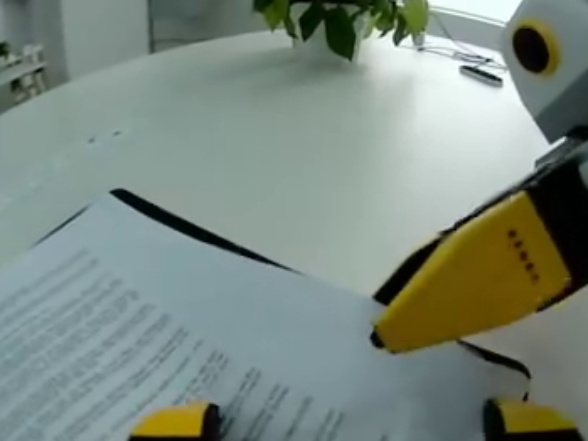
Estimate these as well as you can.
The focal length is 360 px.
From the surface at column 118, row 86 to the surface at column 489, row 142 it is 65 centimeters.
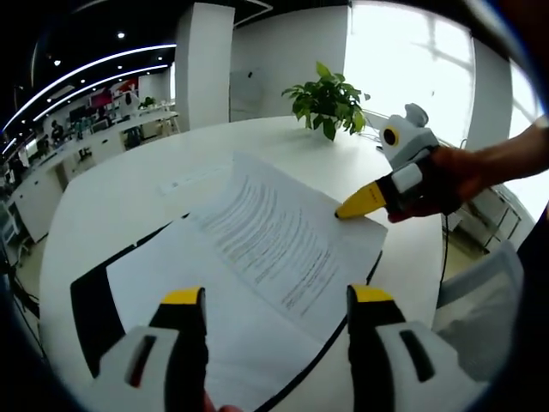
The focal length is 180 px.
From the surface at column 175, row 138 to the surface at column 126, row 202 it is 56 centimeters.
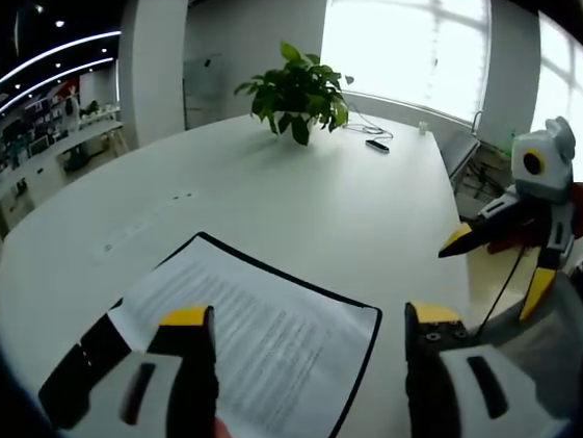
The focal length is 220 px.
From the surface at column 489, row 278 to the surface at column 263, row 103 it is 183 centimeters.
